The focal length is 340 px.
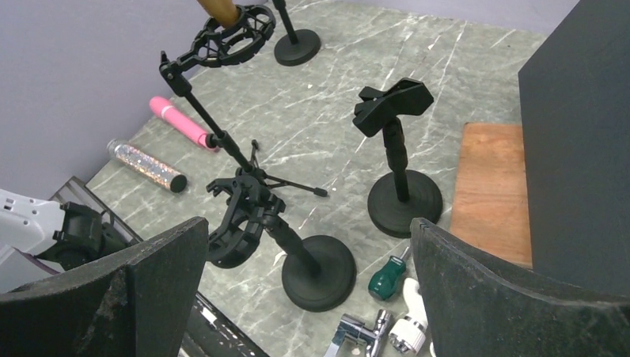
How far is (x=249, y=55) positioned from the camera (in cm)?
36.5

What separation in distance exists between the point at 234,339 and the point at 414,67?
564mm

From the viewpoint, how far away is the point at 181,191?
2.182 ft

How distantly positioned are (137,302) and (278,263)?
446 mm

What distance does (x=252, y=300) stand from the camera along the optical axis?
0.509 meters

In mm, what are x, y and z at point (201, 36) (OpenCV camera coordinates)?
(-131, -163, 397)

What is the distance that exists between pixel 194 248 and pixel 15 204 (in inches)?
18.15

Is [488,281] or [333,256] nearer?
[488,281]

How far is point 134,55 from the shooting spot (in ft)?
2.528

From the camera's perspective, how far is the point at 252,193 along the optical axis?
0.379 meters

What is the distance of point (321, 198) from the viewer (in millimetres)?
566

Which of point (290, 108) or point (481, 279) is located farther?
point (290, 108)

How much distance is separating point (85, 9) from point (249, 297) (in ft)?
2.077

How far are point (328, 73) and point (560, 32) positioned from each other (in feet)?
1.328

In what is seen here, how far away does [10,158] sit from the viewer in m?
0.671

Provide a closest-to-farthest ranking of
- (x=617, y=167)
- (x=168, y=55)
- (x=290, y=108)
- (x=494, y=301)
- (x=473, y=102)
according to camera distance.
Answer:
(x=494, y=301) → (x=617, y=167) → (x=473, y=102) → (x=290, y=108) → (x=168, y=55)

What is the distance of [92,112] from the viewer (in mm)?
751

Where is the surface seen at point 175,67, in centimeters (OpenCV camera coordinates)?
(-15.6, -12.4, 38.4)

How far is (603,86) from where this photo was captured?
0.353 m

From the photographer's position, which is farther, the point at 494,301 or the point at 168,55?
the point at 168,55

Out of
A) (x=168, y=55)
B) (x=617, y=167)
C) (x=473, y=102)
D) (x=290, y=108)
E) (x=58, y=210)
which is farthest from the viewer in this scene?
(x=168, y=55)

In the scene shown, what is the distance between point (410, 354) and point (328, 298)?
0.121m

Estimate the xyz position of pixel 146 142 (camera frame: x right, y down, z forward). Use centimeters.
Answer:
(-38.0, -8.2, 77.5)
